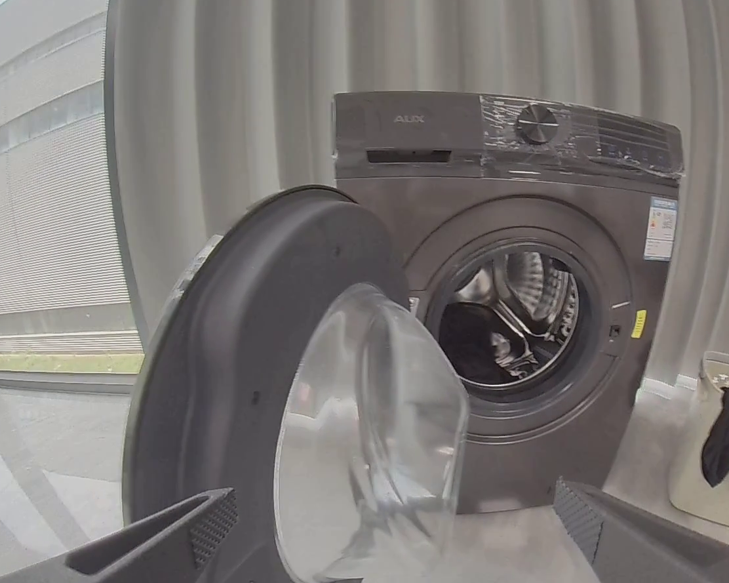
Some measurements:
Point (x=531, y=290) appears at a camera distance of 816 mm.
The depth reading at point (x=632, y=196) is 452 mm.
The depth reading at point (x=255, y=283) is 175 mm.
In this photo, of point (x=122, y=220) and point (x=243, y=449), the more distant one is point (x=122, y=220).
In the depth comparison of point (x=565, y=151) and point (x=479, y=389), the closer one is point (x=565, y=151).
